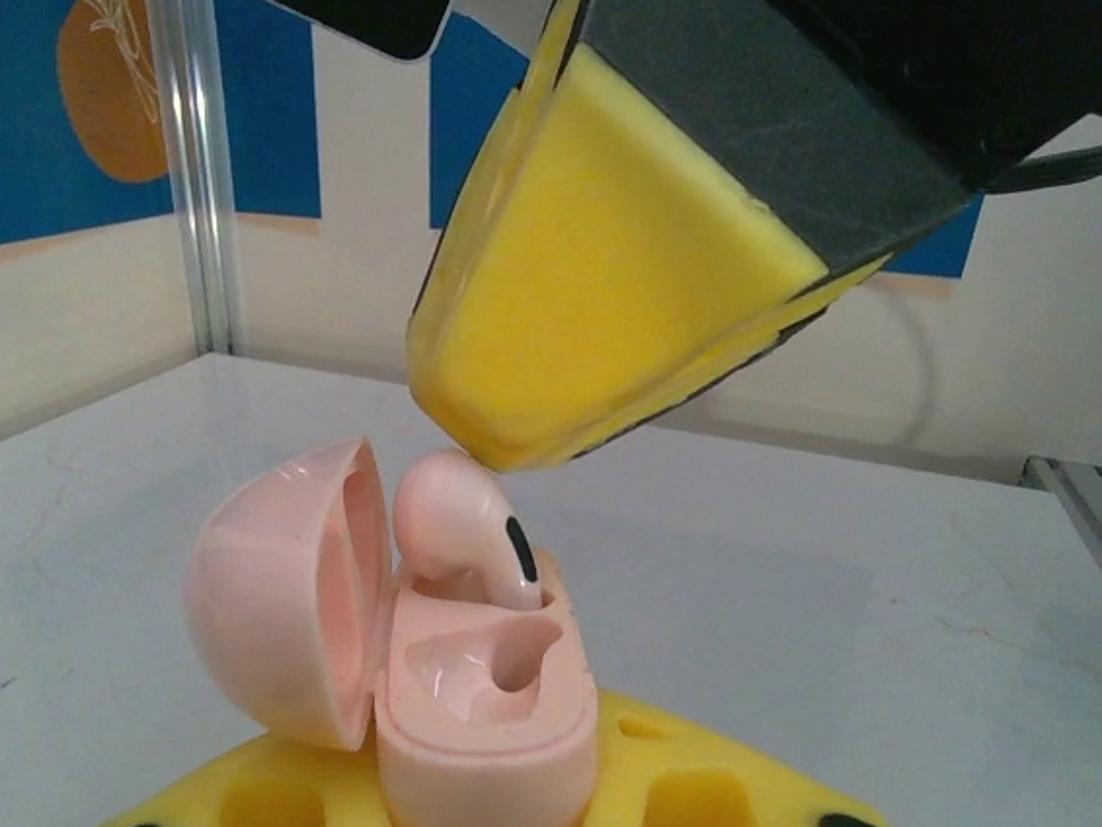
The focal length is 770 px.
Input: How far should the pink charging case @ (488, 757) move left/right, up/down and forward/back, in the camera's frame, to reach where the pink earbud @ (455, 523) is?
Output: Left by 0.3 centimeters, then up by 1.7 centimeters, then forward by 1.8 centimeters.
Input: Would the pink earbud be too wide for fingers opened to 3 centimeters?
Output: No.
